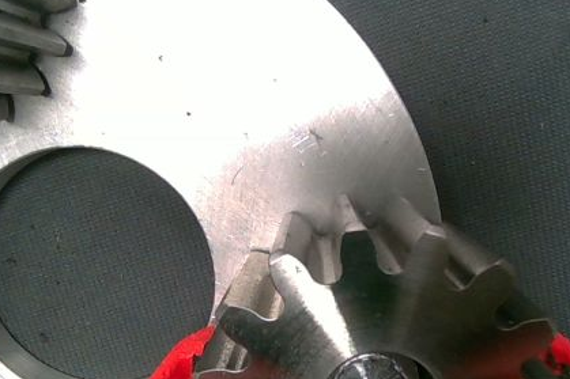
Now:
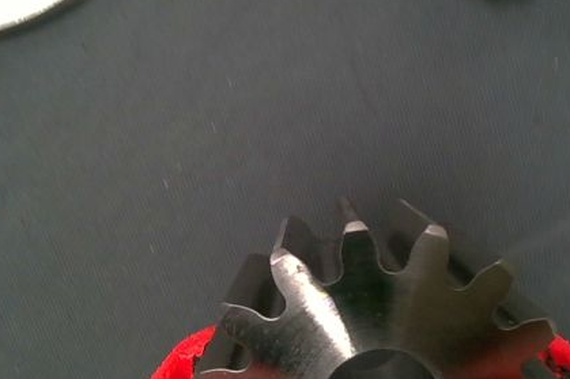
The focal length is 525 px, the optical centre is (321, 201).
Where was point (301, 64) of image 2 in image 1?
out of view
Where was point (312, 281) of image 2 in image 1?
moved
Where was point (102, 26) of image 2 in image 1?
out of view
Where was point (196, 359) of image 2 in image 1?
on the gripper
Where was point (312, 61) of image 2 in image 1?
out of view
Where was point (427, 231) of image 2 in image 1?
on the gripper
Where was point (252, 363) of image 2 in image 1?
on the gripper
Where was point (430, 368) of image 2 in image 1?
on the gripper
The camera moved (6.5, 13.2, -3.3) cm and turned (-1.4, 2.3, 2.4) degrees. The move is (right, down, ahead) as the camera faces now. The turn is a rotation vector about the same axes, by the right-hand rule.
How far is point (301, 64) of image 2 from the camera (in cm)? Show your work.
In image 1: out of view, so can't triangulate
Estimated depth ≈ 15.2 cm
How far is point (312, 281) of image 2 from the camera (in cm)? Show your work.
In image 1: it moved, so can't triangulate
Estimated depth ≈ 6.8 cm
